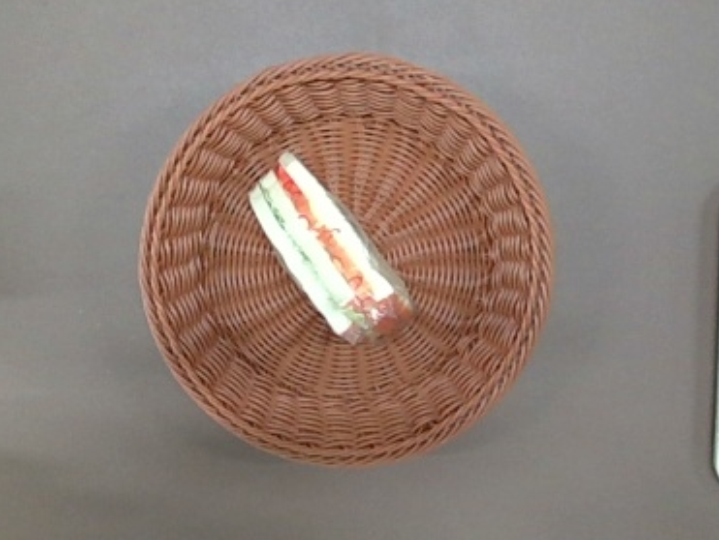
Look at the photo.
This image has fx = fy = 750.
### Give the pixel coordinates of the round reddish-brown wicker basket.
[200, 324]

### Checking: how far is point [690, 130] from my camera right now in centimetres?
In camera coordinates, point [690, 130] has a depth of 58.5 centimeters.

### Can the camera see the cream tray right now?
no

### the depth at point [45, 320] in centimetres?
Relative to the camera, point [45, 320] sits at a depth of 59.2 centimeters.

### Locate the sandwich and estimate the distance from the camera (centimetres).
[330, 248], 48.6 centimeters

